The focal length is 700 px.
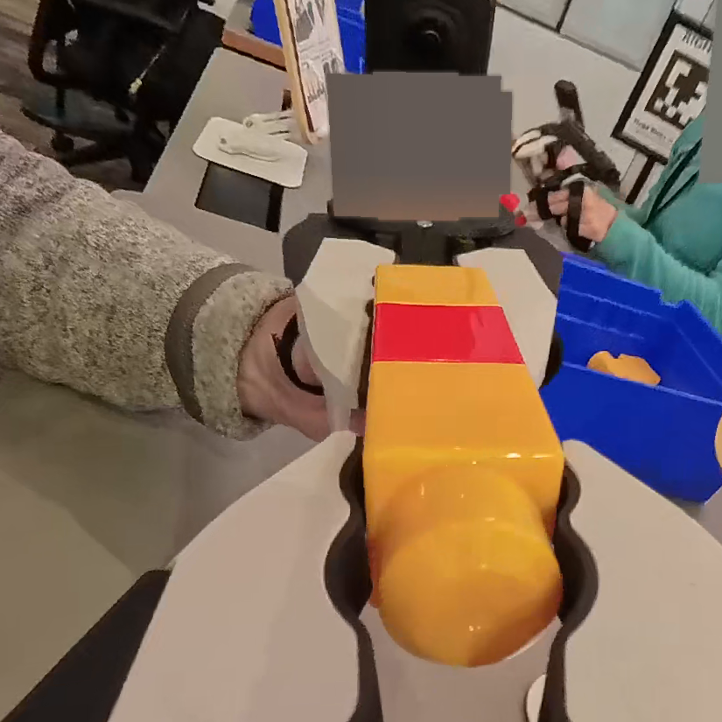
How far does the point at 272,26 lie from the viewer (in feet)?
6.437

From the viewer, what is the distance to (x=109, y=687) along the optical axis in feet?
0.251

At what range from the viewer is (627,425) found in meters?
0.508

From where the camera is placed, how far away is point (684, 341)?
0.666 meters

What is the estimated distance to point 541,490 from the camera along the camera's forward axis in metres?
0.105

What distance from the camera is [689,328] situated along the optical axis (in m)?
0.668

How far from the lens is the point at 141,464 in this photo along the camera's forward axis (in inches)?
16.74

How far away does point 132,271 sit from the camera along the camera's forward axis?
1.331ft
